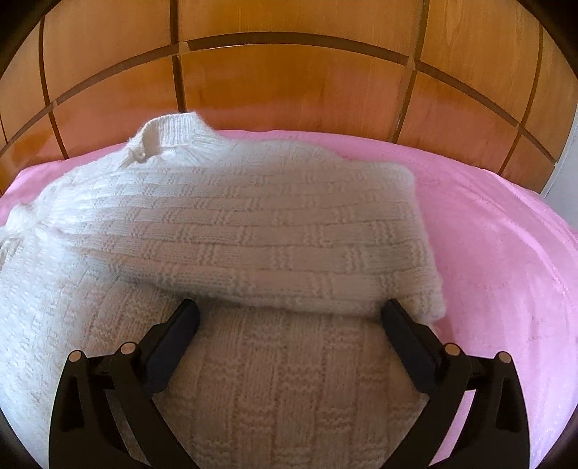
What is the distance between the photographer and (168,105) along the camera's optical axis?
313mm

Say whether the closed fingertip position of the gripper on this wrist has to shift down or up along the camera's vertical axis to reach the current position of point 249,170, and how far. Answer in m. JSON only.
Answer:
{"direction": "up", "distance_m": 0.102}

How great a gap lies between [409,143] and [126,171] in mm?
475

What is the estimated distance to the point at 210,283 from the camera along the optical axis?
0.112 metres

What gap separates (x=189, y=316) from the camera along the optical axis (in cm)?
9.8

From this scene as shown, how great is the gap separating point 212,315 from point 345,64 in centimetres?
38.5

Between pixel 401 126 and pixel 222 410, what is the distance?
1.534 feet

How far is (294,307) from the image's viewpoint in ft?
0.360

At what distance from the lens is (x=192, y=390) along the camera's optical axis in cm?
8.2

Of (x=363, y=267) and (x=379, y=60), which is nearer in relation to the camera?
(x=363, y=267)

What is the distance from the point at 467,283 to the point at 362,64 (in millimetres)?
348

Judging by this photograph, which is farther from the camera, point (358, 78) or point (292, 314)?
point (358, 78)

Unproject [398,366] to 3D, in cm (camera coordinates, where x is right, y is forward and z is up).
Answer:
(5.7, 9.2, -6.4)

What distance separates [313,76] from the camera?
29.1 cm

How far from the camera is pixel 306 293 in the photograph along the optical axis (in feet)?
0.367

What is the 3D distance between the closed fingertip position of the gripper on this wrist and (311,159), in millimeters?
140

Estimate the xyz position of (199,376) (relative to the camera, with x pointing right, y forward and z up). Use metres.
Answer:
(-0.043, 0.087, -0.065)

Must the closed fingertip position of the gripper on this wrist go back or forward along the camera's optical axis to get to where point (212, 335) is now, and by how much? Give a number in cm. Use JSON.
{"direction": "back", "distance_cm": 2.7}

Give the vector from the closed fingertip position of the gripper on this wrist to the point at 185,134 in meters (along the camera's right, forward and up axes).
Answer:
(-0.123, 0.093, 0.164)

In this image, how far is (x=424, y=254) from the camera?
121mm

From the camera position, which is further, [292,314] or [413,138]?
[413,138]

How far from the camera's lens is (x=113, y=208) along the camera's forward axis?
15.2 centimetres

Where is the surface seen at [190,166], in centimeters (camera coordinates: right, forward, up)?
(-10.0, 20.3, 7.7)

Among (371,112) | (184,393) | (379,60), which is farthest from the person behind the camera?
(371,112)

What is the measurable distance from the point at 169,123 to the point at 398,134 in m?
0.389

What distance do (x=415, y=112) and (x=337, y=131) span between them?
161mm

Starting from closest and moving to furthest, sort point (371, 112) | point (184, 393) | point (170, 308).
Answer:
1. point (184, 393)
2. point (170, 308)
3. point (371, 112)
